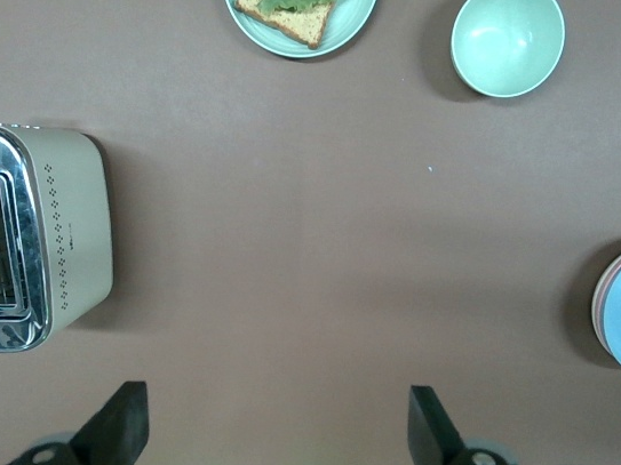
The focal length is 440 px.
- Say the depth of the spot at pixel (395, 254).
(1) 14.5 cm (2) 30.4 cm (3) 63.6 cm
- 3
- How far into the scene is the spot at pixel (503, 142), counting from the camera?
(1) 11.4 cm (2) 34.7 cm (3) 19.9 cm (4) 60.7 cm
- 4
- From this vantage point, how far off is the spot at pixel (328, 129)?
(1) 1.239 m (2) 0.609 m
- 2
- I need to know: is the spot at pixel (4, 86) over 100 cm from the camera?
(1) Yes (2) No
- 2
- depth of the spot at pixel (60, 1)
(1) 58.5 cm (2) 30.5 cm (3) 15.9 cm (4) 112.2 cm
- 1
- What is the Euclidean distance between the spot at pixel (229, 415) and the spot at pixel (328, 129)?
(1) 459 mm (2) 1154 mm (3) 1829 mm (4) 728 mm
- 1
